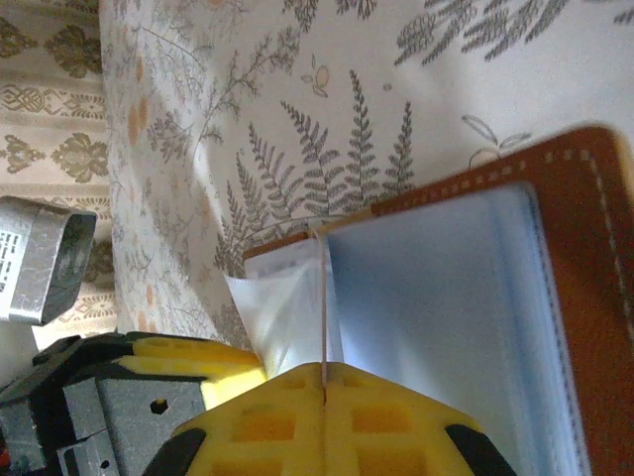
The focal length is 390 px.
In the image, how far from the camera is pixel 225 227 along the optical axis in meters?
0.216

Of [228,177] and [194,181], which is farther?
[194,181]

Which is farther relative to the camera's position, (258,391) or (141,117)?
(141,117)

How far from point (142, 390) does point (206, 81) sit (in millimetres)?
169

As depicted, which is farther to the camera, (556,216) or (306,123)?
(306,123)

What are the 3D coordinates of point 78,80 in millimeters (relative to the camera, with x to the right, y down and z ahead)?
(-331, -215, 525)

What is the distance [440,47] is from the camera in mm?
101

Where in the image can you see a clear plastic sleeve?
(277, 307)

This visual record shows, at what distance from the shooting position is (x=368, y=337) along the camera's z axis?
0.114m

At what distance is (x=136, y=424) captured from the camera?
136 mm

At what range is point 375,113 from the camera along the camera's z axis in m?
0.121

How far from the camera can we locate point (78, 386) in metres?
0.133

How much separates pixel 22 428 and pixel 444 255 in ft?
0.449

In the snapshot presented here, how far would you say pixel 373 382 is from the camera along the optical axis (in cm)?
7.9

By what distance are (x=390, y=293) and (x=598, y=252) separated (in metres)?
0.049

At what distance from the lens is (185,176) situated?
0.860 ft

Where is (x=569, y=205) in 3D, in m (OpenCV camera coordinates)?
(0.049, -0.006, 0.076)

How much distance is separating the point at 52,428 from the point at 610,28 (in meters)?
0.186

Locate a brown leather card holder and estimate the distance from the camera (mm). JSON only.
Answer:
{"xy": [589, 198], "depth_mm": 74}

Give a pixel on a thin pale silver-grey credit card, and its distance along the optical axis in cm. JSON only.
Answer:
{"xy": [322, 297], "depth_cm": 11.9}
